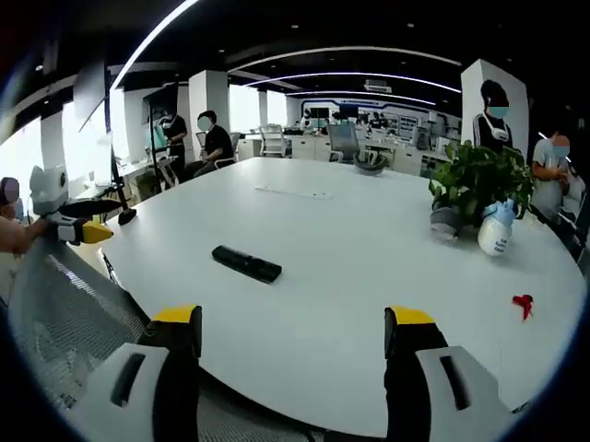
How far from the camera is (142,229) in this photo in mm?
495

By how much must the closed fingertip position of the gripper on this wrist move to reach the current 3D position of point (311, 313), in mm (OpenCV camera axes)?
(15, 83, 140)

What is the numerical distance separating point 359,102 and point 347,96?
0.452 meters

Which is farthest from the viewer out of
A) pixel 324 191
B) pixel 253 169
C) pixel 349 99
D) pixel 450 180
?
pixel 349 99

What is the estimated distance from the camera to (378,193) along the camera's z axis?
2.263ft

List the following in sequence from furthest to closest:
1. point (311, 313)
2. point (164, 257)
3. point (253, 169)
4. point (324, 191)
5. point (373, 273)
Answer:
1. point (253, 169)
2. point (324, 191)
3. point (164, 257)
4. point (373, 273)
5. point (311, 313)

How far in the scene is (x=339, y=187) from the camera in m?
0.756

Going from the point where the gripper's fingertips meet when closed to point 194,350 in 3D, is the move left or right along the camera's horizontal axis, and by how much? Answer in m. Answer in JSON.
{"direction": "left", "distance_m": 0.058}

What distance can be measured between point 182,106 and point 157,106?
117.15 inches

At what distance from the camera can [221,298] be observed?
0.292m

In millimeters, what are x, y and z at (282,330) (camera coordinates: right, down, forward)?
(-15, 153, 243)

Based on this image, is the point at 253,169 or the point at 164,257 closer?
the point at 164,257

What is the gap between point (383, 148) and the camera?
2.454m

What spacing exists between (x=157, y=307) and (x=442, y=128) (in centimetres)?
606.6

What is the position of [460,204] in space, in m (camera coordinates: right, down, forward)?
(0.467, -0.046, 0.392)

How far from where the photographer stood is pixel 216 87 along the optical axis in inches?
138.43

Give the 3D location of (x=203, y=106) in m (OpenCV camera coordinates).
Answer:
(-2.039, -2.606, 3.489)

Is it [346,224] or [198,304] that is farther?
[346,224]

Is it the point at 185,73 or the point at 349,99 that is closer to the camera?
the point at 185,73

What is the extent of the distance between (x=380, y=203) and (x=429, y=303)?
1.378ft

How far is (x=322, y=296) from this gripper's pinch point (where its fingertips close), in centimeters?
18.5

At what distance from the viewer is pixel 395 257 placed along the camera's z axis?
1.208 feet

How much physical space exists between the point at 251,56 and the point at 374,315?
16.089ft

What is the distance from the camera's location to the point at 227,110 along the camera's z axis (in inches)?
160.39

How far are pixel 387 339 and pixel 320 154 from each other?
2.908 metres

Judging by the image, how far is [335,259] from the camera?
37.8 centimetres

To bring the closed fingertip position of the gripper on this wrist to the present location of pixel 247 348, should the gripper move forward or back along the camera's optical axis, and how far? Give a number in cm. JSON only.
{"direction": "forward", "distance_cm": 8.7}
